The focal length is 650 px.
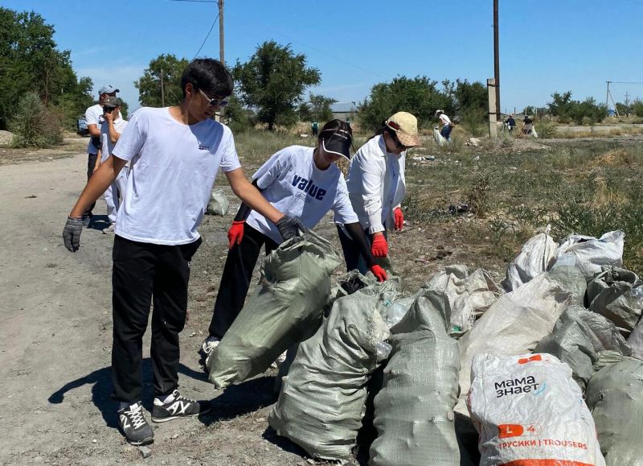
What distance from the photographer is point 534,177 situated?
11594 mm

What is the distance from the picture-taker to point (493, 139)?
21.0 meters

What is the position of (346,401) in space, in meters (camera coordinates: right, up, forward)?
(0.11, -0.72, 2.80)

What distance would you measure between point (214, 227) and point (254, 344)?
4988mm

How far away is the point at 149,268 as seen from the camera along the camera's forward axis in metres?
2.97

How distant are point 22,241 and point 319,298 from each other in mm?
5222

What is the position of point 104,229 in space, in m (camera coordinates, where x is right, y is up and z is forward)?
(-2.54, 0.04, 7.64)

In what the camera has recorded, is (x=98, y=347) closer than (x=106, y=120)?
Yes

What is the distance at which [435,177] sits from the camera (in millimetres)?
12156

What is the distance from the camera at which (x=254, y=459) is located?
284cm

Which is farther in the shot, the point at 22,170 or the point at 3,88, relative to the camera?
the point at 3,88

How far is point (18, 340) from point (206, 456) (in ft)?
6.94

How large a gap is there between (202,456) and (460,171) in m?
11.1

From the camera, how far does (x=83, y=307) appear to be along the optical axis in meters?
5.01

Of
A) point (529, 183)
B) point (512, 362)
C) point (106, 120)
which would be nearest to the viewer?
point (512, 362)

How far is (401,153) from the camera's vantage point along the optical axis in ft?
13.9

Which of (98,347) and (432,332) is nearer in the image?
(432,332)

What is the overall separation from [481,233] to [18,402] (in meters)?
4.95

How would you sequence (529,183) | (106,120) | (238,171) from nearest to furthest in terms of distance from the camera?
1. (238,171)
2. (106,120)
3. (529,183)

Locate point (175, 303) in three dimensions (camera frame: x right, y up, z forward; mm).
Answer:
(-703, -341, 3146)

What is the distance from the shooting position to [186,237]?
9.88 feet

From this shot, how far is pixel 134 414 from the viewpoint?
3016mm

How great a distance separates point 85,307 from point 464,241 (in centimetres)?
383
